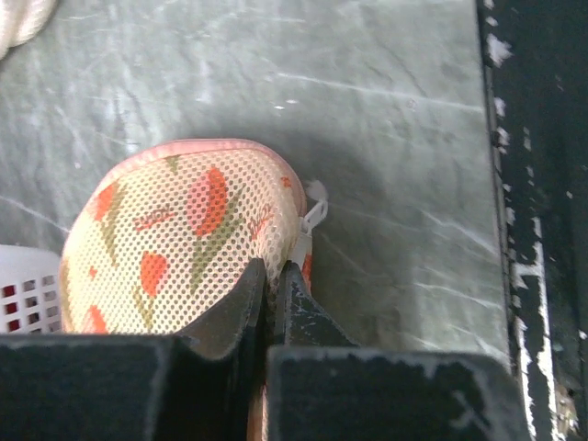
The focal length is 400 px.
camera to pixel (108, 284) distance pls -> 7.5 inches.
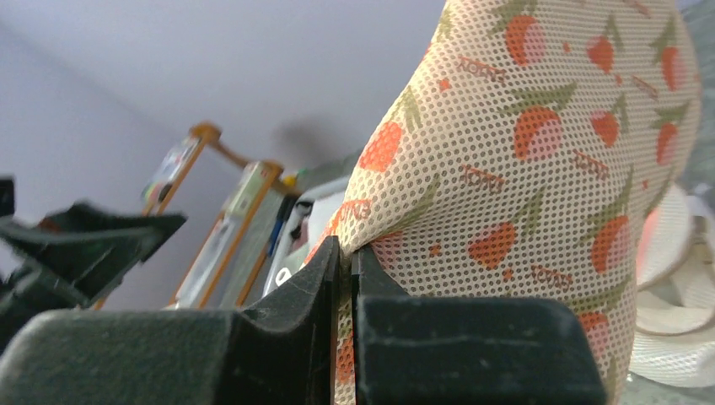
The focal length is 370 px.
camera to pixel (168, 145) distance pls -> 38.0 inches.
